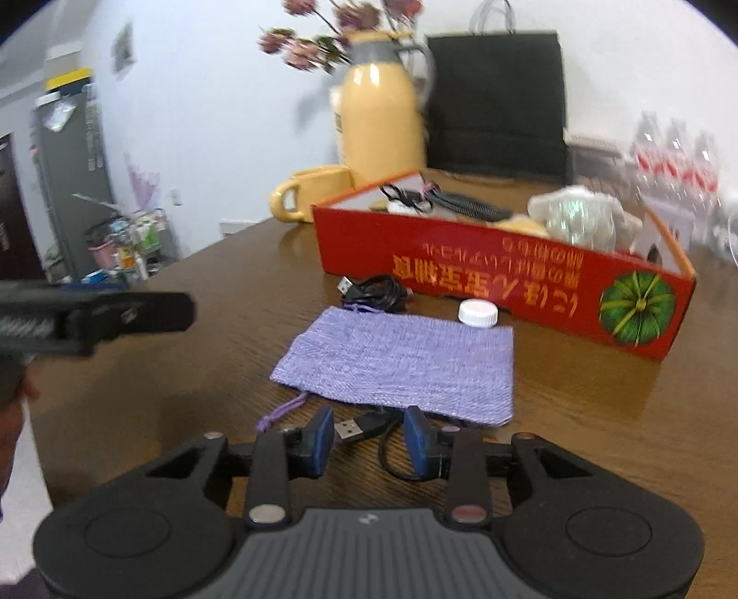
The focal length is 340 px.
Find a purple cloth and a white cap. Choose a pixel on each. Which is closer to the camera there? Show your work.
Purple cloth: at (449, 369), depth ≈ 19.8 cm
White cap: at (475, 313), depth ≈ 23.7 cm
Comparison: 19.8 < 23.7
Closer: purple cloth
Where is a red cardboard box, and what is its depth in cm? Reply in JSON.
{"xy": [626, 302], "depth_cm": 18.6}
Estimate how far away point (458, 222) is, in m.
0.232
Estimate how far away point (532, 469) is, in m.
0.070
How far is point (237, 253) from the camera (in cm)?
44.2
